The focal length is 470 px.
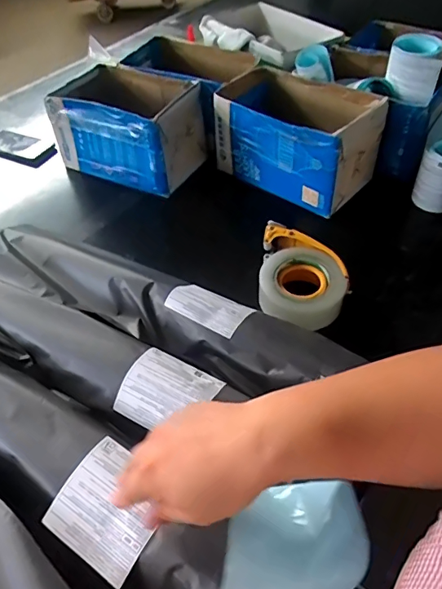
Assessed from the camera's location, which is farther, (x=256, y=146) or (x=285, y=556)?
(x=256, y=146)

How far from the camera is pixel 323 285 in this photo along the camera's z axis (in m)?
0.686

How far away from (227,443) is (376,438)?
0.327 ft

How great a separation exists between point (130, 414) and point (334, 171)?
20.62 inches

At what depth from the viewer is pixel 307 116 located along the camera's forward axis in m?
0.977

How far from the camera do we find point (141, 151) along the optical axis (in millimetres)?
873

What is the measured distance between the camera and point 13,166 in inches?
41.99

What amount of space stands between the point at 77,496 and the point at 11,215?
0.637 meters

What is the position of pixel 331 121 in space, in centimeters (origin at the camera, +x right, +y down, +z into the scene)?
(22.7, -35.6, 95.6)

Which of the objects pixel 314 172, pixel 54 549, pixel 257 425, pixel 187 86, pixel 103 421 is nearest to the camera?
pixel 257 425

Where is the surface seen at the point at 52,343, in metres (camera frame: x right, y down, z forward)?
(-0.208, 0.061, 0.576)

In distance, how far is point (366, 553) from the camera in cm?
33.1

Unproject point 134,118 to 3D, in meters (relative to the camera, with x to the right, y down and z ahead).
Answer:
(-0.154, -0.315, 0.834)

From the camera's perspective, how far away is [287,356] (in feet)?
1.728

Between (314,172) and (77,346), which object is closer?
(77,346)

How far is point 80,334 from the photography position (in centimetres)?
57.7

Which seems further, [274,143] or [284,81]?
[284,81]

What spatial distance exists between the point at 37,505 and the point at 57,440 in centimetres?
6.3

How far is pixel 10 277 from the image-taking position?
0.637m

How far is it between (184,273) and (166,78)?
426 millimetres

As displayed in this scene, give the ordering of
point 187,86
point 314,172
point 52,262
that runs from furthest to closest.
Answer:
point 187,86, point 314,172, point 52,262

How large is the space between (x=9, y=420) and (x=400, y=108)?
2.523 ft

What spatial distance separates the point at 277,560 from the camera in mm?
330
